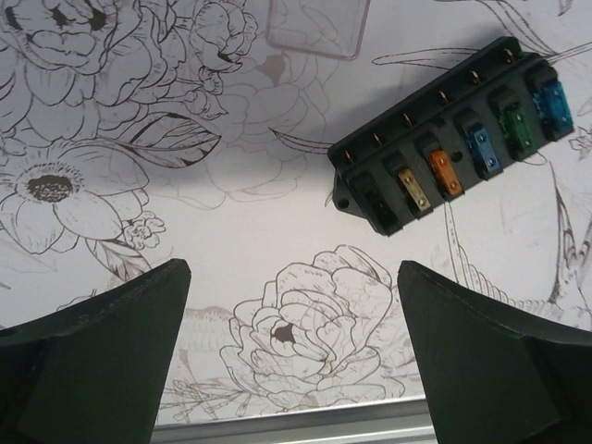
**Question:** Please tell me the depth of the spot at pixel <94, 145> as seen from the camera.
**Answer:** 17.7cm

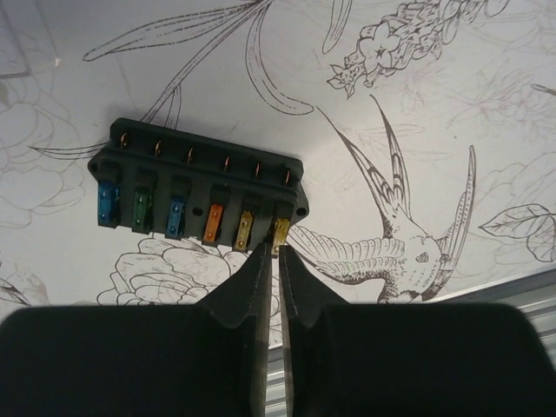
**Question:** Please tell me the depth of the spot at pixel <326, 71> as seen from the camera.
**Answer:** 15.4cm

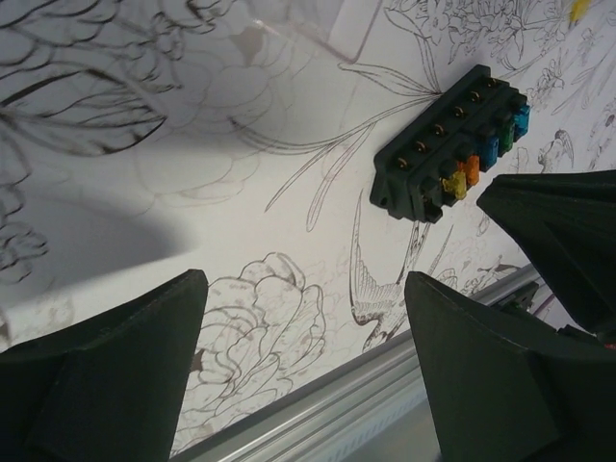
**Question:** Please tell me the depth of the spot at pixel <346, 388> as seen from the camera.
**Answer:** 32.8cm

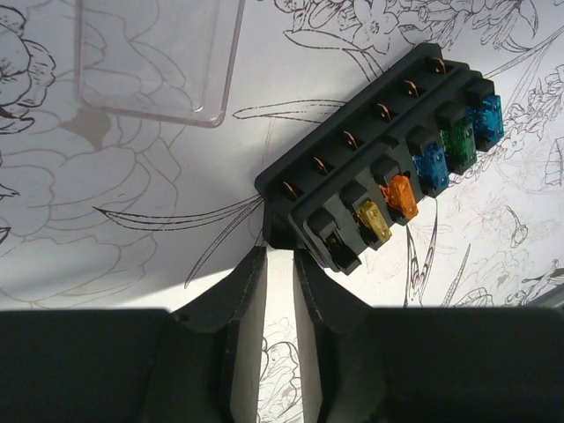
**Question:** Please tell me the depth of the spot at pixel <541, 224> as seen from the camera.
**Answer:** 27.1cm

